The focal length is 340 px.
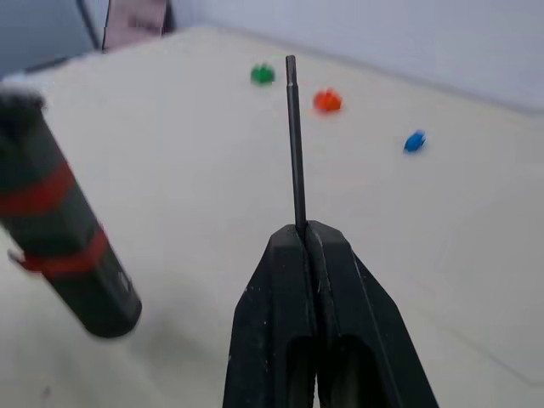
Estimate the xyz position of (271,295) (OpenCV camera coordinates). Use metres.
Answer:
(0.001, 0.018, 0.066)

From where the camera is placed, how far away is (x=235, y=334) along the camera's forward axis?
6.1cm

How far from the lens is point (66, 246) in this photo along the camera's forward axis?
0.158 m

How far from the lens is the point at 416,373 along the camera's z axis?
55mm

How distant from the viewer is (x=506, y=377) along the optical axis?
0.240 metres

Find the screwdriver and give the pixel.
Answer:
[66,230]

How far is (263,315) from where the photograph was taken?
6.3 centimetres

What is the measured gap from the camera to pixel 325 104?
1.740ft

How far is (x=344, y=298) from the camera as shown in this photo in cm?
6.3

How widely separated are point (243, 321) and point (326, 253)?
0.024 m

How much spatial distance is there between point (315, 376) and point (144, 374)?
0.222 meters

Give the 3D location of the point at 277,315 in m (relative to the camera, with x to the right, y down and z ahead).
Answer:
(0.002, 0.020, 0.061)

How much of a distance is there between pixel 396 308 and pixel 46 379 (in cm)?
27.4

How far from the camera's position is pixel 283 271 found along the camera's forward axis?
6.9 cm
